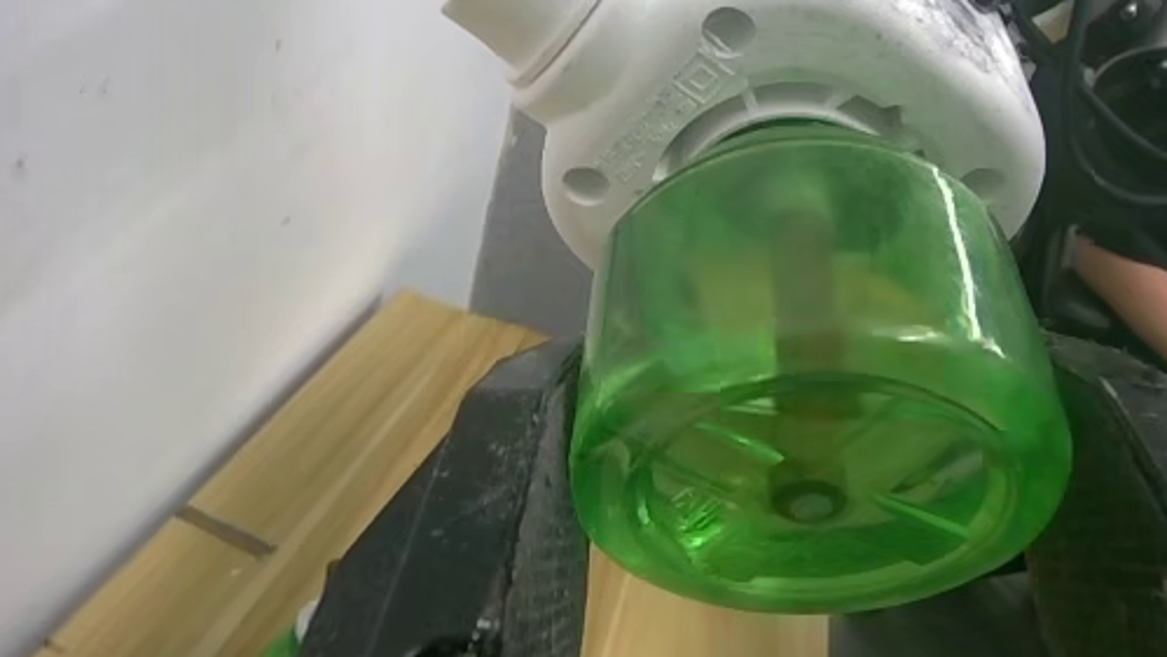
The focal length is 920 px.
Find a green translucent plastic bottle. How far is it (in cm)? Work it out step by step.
Pixel: (822, 426)
Edges: (585, 369), (1048, 369)
Span in the image = 1048 − 585 = 463 px
True span ≈ 3.8 cm
Distance = focal length × true span / span in the image = 920 × 3.8 / 463 = 7.6 cm
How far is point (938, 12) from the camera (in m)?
0.097
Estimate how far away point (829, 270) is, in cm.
7.5
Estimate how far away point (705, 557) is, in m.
0.086
